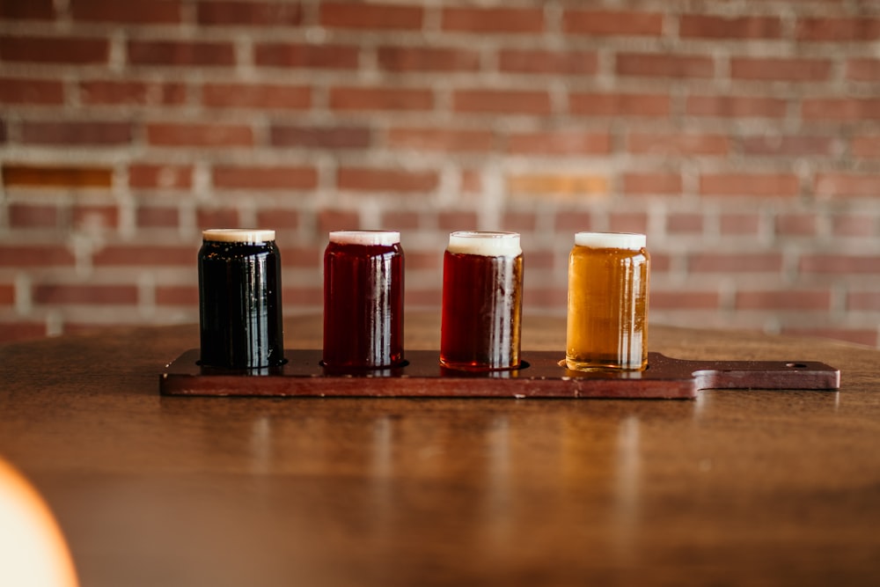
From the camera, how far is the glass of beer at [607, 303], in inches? Around 33.4 in.
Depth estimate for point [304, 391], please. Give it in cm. The depth is 81.9 cm.
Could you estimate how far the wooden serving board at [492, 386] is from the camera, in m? Its depth is about 0.821 m.
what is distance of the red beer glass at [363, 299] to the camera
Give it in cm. The depth is 84.6 cm.
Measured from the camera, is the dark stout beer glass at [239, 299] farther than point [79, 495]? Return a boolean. true
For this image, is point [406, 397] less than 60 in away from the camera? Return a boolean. true
